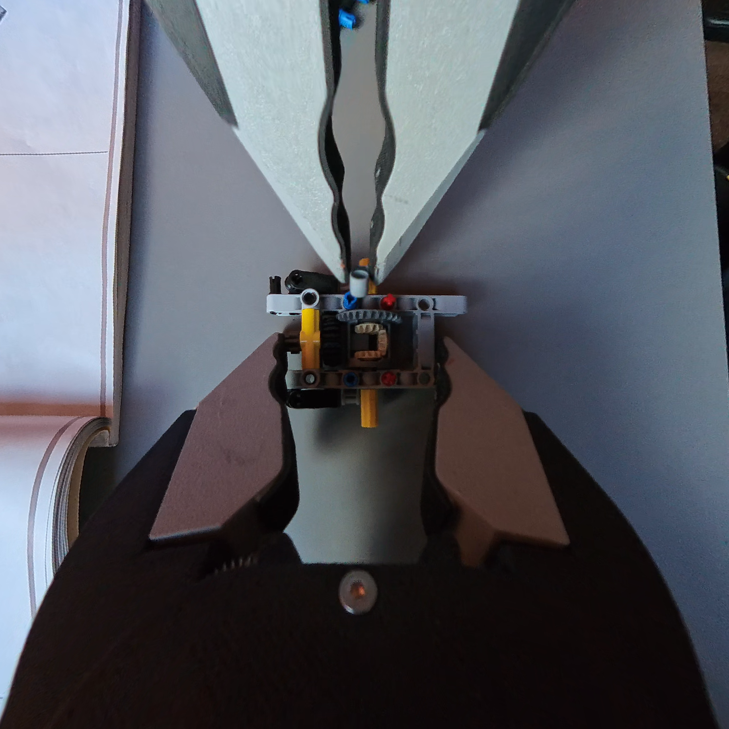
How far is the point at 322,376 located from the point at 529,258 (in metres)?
0.117

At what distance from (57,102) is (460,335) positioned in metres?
0.231

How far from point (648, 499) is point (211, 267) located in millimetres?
232

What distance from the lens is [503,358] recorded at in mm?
154

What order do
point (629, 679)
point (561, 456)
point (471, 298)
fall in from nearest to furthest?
point (629, 679) < point (561, 456) < point (471, 298)

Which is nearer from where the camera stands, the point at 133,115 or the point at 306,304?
the point at 306,304

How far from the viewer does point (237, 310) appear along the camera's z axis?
0.154m

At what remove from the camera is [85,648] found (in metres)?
0.046

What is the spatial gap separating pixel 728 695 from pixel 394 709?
0.677ft

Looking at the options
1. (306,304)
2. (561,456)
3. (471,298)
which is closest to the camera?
(561,456)

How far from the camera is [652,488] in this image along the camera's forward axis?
14.8 cm

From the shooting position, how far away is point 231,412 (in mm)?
89

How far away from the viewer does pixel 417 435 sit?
0.149 metres

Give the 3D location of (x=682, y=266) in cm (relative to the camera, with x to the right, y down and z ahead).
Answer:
(15.7, -4.8, 16.1)

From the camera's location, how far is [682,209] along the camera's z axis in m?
0.164

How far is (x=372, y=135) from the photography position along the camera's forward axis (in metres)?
0.166

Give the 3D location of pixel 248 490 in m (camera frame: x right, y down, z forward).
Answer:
(-0.025, 0.027, 0.069)

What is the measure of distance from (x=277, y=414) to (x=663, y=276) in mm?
194

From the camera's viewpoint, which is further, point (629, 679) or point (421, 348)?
point (421, 348)

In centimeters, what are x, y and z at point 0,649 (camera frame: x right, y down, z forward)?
(-13.9, 10.8, 11.9)

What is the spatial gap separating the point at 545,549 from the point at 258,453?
63 mm

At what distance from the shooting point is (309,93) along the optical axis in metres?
0.074

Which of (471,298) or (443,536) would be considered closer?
(443,536)
